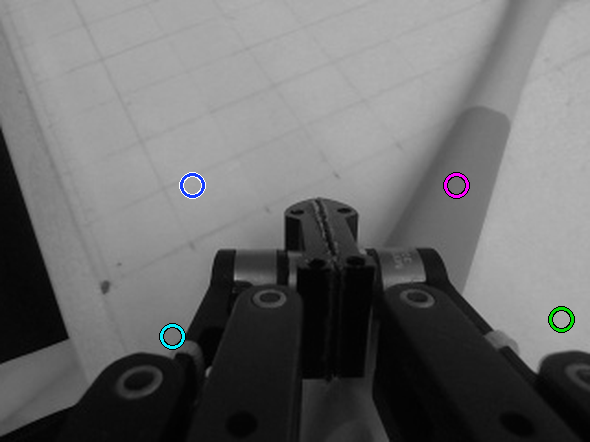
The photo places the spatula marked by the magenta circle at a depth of 121mm.
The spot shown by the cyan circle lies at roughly 101mm from the camera.
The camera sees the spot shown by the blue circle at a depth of 119mm.
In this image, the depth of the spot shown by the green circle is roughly 108mm.
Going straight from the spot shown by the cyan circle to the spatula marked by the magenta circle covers 91mm.
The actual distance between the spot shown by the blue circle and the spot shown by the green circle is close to 107mm.
